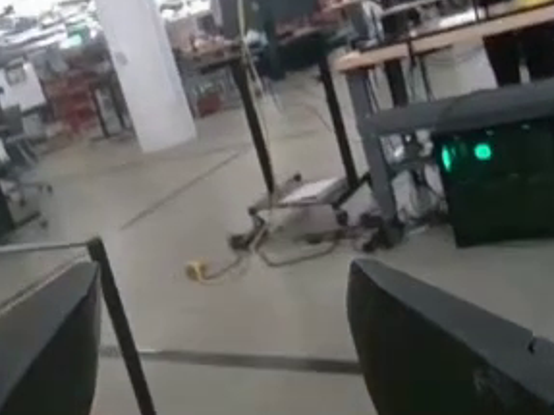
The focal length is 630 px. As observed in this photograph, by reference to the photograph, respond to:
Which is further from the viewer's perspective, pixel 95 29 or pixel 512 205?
pixel 95 29

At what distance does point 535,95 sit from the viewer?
2536 mm

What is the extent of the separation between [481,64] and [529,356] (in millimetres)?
3474

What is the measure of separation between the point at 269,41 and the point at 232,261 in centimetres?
111.9

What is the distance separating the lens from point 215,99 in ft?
19.283

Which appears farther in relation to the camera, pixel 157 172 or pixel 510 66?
pixel 157 172

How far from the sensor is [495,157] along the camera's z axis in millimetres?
2629

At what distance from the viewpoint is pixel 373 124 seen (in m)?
2.973

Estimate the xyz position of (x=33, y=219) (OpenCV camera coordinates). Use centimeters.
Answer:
(-196.1, 9.8, 483.3)

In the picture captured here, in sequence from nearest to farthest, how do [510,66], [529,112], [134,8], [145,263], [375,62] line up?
1. [529,112]
2. [375,62]
3. [510,66]
4. [145,263]
5. [134,8]

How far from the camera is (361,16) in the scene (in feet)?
10.607

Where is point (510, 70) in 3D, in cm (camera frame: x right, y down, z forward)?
(107.3, -64.9, 314.6)

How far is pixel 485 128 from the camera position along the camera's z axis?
8.540 ft

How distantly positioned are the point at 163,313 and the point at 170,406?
2.511ft

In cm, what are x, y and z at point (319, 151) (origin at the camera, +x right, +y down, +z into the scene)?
(25.4, -36.5, 415.5)

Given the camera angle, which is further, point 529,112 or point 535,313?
point 529,112

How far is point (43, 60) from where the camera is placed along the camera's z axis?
5170mm

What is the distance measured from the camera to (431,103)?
2.827 m

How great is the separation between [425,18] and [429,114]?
22.40 inches

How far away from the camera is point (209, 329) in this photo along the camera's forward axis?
259.8 centimetres

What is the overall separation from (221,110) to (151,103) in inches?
36.62

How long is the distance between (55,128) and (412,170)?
10.955 feet

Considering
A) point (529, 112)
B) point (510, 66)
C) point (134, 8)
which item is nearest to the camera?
point (529, 112)
